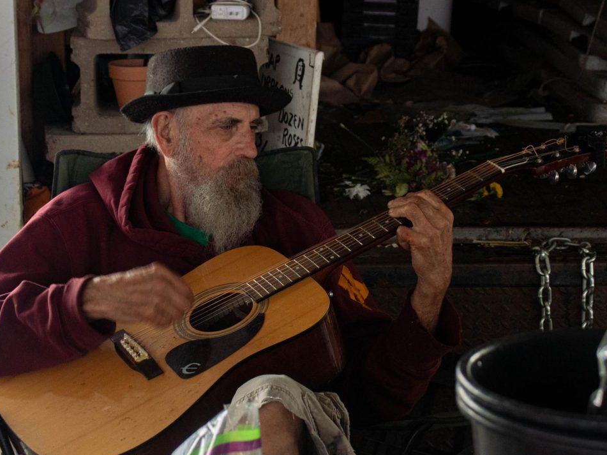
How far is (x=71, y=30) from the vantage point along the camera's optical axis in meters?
5.27

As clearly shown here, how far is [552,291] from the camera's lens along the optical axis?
385 centimetres

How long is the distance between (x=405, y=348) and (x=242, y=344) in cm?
50

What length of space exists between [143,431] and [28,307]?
53cm

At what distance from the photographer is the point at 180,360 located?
2.49 metres

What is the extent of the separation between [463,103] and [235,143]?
412 centimetres

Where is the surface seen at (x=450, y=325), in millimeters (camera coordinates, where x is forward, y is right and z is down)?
(2710, 446, 298)

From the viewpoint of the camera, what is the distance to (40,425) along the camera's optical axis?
235 centimetres

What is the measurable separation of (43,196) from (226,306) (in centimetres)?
193

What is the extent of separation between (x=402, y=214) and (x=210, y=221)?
661 mm

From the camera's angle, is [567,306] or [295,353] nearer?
[295,353]

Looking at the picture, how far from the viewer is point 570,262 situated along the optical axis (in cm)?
380

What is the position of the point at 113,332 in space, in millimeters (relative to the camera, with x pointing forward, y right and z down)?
(2575, -544, 301)

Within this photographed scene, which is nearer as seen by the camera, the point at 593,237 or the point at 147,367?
the point at 147,367

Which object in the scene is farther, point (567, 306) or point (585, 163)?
point (567, 306)

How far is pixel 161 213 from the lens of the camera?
2.89 m

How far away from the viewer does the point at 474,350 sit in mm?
1455

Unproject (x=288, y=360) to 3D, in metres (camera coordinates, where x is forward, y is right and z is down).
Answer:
(2.50, -0.04, 0.37)

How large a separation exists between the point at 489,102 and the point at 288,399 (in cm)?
503

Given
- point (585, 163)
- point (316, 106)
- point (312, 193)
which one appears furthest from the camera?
point (316, 106)

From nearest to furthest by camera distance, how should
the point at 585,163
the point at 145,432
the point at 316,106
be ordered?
the point at 145,432 < the point at 585,163 < the point at 316,106

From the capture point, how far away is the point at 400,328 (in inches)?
105

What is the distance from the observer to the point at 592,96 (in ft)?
20.7
